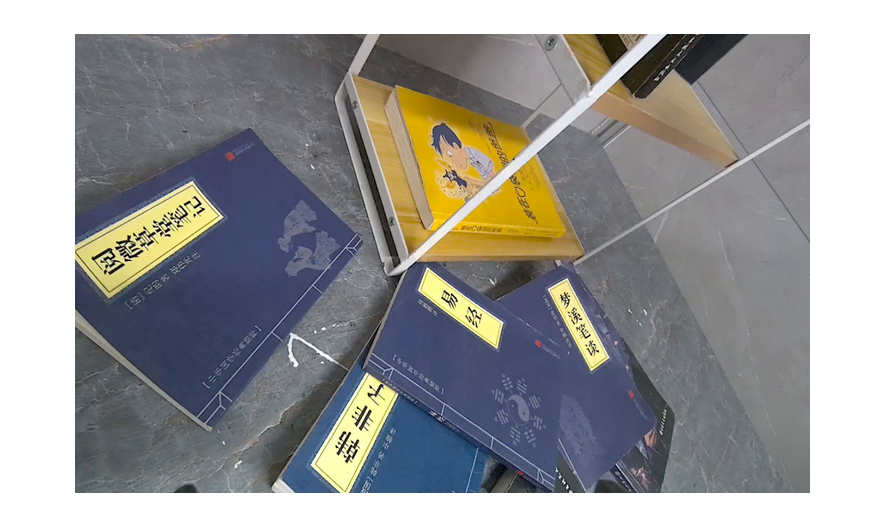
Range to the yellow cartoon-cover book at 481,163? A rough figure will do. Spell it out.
Forty-four centimetres
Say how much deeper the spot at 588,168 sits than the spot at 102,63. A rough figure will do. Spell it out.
Fifty-two centimetres
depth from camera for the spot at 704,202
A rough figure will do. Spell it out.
Eighty-two centimetres
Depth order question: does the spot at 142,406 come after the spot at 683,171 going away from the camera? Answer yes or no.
No
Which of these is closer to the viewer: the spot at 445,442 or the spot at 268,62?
The spot at 445,442
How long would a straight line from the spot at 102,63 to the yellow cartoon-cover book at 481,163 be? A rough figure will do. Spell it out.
Thirty-four centimetres
